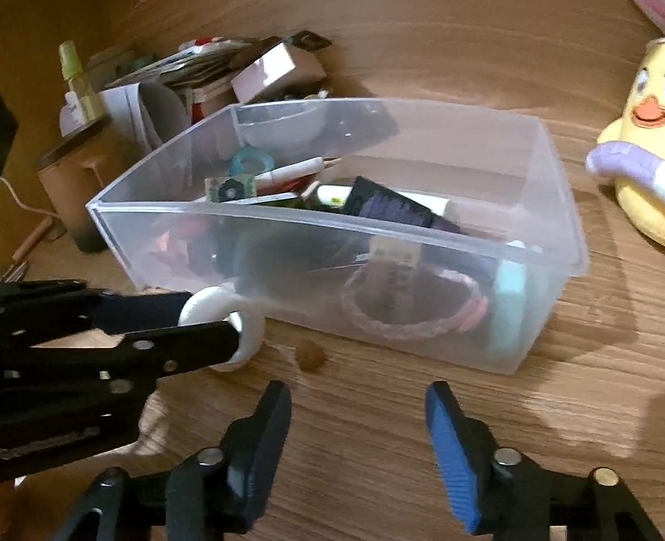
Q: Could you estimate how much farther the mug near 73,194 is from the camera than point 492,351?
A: 10.9 cm, approximately.
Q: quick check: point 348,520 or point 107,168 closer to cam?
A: Point 348,520 is nearer.
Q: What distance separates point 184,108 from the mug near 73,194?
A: Roughly 14.0 cm.
